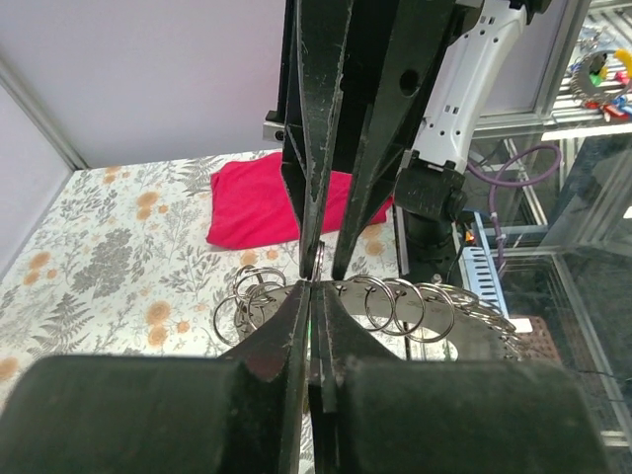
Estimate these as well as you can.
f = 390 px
Tell me how far into the scene the spot at 616,156 sits, measured from the camera.
Answer: 68.0 cm
Check the photo: how much farther is the spot at 224,228 than the spot at 133,390?
Answer: 61.1 cm
What's the range from the camera to the spot at 167,326?
Answer: 56.7 cm
Checking: how far is the spot at 540,117 from my camera right now?
Answer: 73.7 cm
